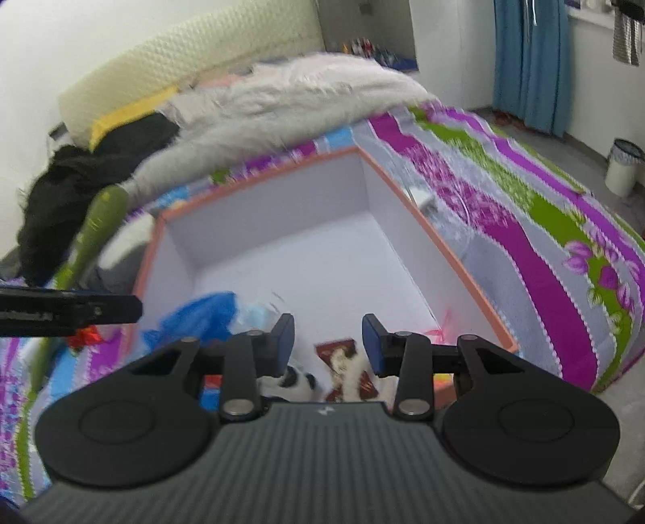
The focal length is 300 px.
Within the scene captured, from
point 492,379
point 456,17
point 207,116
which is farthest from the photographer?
point 456,17

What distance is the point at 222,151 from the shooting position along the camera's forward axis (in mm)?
628

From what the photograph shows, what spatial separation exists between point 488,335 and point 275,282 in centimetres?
29.5

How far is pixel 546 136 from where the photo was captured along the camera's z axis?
63.28 inches

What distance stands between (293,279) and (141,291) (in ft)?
0.671

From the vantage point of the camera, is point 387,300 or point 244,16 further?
point 244,16

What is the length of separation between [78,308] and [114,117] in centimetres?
196.6

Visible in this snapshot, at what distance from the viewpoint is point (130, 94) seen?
142.4 centimetres

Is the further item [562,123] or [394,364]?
[562,123]

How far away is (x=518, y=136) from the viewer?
1650mm

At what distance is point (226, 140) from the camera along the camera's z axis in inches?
24.91

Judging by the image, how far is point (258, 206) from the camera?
43.3 centimetres

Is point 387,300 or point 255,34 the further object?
point 255,34

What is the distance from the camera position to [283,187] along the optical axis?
16.69 inches

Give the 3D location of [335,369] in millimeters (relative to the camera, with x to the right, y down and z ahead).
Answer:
(8, 113, 268)

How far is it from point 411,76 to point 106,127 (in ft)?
6.277

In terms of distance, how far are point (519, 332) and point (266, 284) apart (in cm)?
33.4

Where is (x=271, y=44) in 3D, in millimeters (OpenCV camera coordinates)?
(-355, -1296, 1553)

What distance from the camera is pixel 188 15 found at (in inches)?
50.96

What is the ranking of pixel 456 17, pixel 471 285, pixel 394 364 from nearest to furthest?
pixel 394 364, pixel 471 285, pixel 456 17

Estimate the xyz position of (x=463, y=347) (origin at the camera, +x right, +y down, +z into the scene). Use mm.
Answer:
(41, 30, 81)

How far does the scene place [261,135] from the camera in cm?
64.9

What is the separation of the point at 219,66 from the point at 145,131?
1.022m
